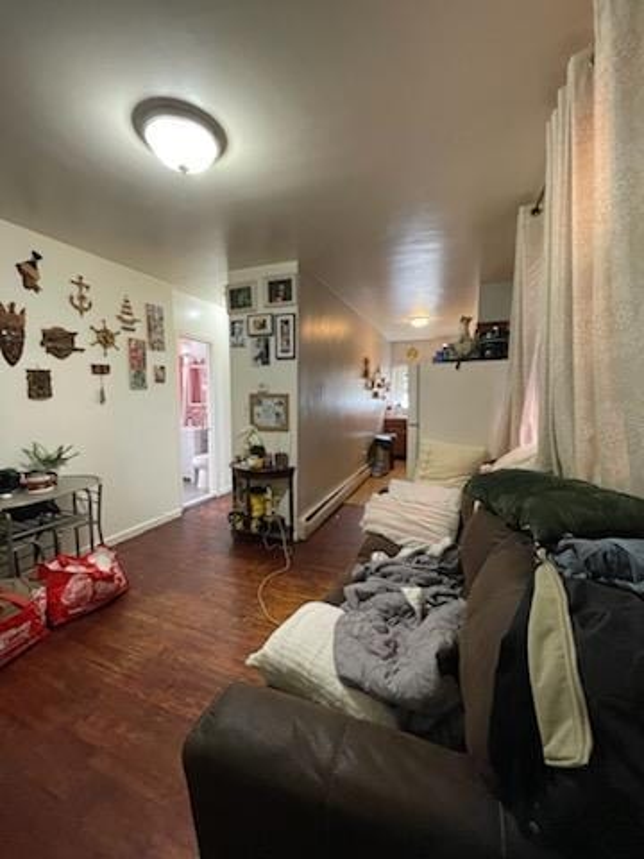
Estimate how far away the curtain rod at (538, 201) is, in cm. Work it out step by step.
Edges: (544, 185), (532, 215)
Physical size ≈ 17.7 cm
Size in the image = √((544 − 532)² + (215 − 185)²) = 32 px
Focal length ≈ 370 px
Depth = focal length × physical size ÷ size in the image = 370 × 17.7 ÷ 32 = 204.7 cm
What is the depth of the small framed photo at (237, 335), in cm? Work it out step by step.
Edges: (237, 319), (237, 348)
Physical size ≈ 26.5 cm
Size in the image = 348 − 319 = 29 px
Depth = focal length × physical size ÷ size in the image = 370 × 26.5 ÷ 29 = 338.1 cm
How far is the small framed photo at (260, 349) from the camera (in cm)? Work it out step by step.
Edges: (260, 336), (260, 366)
Physical size ≈ 26.8 cm
Size in the image = 366 − 336 = 30 px
Depth = focal length × physical size ÷ size in the image = 370 × 26.8 ÷ 30 = 330.5 cm
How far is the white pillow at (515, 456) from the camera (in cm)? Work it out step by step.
Edges: (492, 464), (537, 464)
Physical size ≈ 23.1 cm
Size in the image = 537 − 492 = 45 px
Depth = focal length × physical size ÷ size in the image = 370 × 23.1 ÷ 45 = 189.9 cm
